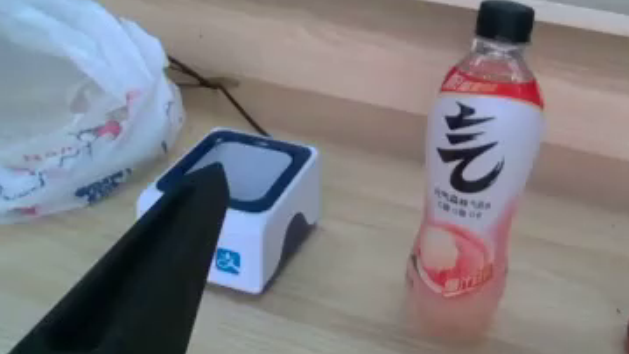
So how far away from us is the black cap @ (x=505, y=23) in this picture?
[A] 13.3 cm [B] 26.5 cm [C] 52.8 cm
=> B
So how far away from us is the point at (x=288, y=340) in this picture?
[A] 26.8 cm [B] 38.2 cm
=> B
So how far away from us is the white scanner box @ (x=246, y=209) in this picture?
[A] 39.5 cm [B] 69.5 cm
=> A
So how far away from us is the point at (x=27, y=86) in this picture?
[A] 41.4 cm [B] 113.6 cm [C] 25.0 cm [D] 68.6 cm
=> D
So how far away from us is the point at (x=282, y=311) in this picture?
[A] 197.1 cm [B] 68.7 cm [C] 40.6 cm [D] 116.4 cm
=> C
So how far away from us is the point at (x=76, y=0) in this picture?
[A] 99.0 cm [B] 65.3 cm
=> B
